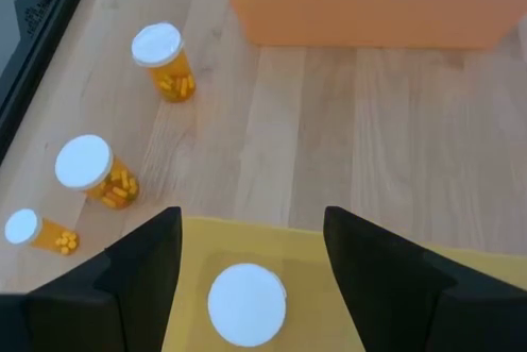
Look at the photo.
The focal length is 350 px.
Input: When shrinking the frame from the right edge only, which survives the crop longest, the small bottle @ (91,171) or the white cap @ (245,303)?
[A] the white cap
[B] the small bottle
Output: [B] the small bottle
Input: If a text caption were centered exactly between the white cap @ (245,303) and the small bottle @ (91,171), on which side of the caption would the white cap @ (245,303) be: left or right?
[A] left
[B] right
Output: [B] right
